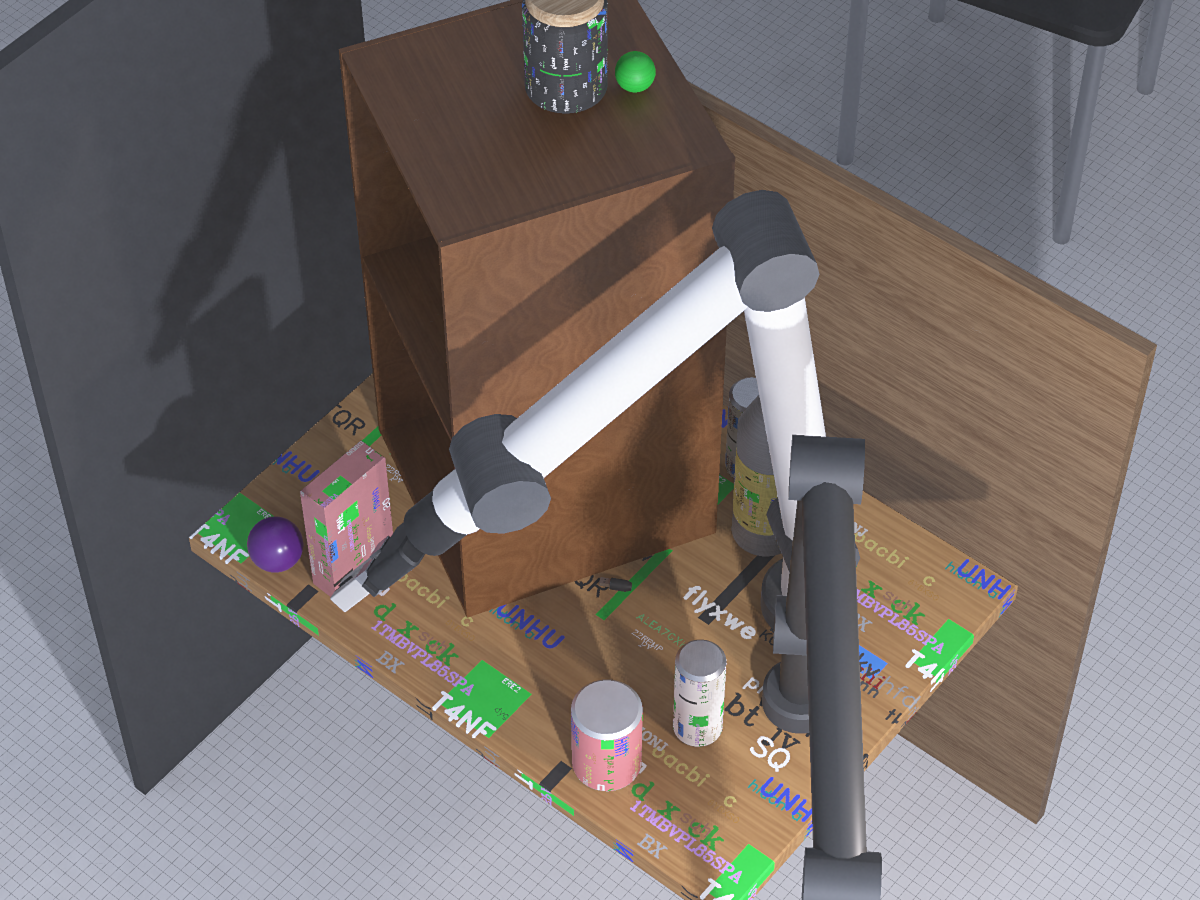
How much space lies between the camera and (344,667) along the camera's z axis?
394.7 centimetres

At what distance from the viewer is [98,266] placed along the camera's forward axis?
10.137 feet

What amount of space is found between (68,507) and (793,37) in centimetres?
189.0

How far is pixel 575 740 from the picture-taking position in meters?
2.889

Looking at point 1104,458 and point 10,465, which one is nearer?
point 1104,458

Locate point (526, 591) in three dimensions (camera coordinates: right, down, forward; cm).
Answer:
(-8.2, 15.7, 308.2)

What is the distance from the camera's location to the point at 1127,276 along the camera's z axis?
4400 mm

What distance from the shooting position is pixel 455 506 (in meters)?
2.644

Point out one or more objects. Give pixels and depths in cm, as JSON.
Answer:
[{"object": "ball", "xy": [635, 71], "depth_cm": 269.1}]

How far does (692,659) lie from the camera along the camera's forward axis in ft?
9.445

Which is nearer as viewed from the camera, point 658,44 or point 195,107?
point 658,44

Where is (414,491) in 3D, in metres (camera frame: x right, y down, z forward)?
(-0.212, 0.047, 3.175)

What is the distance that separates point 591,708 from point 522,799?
3.183ft

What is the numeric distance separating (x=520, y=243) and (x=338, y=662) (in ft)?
4.718

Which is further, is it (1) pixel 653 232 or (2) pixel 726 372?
(2) pixel 726 372

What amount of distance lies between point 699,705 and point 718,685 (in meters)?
0.034

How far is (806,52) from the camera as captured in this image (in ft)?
15.469

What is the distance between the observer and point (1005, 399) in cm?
321.9
